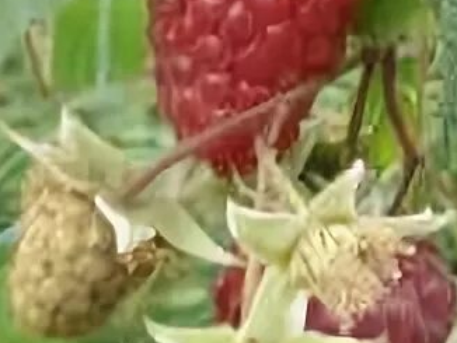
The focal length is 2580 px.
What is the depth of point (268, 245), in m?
0.215
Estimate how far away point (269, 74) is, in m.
0.216
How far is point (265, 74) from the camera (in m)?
0.216
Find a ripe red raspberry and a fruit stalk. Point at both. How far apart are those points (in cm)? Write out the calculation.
Ripe red raspberry: pixel (246, 10), depth ≈ 21.5 cm
Fruit stalk: pixel (227, 129), depth ≈ 21.6 cm
Offset across the image ≈ 1.0 cm
Depth offset = 21.6 - 21.5 = 0.1 cm
Straight-line distance = sqrt(offset across the image^2 + depth offset^2) = sqrt(1.0^2 + 0.1^2) = 1.0 cm
